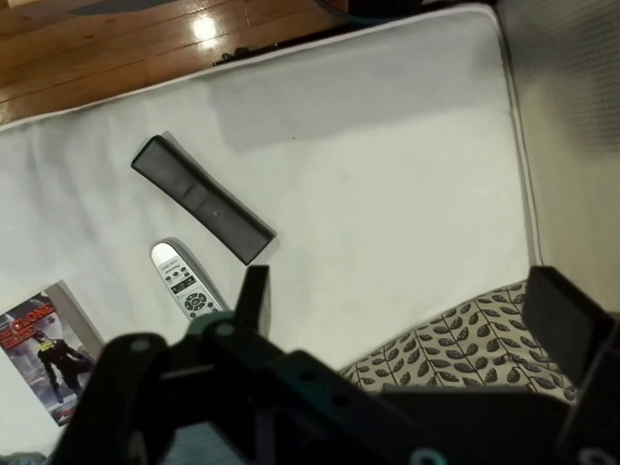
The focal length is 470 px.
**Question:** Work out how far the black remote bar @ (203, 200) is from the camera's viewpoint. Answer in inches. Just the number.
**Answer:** 23.0

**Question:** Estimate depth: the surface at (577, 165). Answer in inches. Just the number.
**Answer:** 20.0

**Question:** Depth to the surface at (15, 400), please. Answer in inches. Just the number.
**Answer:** 26.5

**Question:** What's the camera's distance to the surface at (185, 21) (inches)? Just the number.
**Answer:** 44.3

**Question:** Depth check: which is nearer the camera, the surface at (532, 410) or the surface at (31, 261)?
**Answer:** surface at (532, 410)

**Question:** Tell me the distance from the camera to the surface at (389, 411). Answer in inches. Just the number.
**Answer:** 3.1

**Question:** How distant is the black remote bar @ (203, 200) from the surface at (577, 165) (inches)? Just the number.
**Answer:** 16.7

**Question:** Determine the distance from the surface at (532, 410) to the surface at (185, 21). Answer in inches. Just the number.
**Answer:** 47.7

